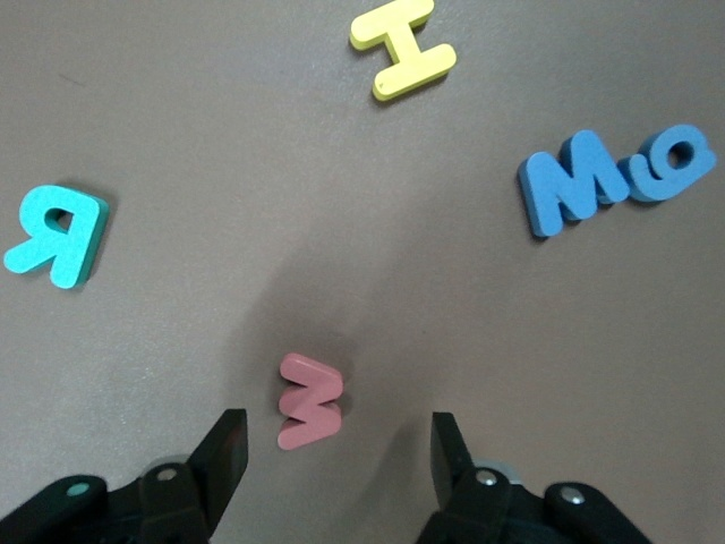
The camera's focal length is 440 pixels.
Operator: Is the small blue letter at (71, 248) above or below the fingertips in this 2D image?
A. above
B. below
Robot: A
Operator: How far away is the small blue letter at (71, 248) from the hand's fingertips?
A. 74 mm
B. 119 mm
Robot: B
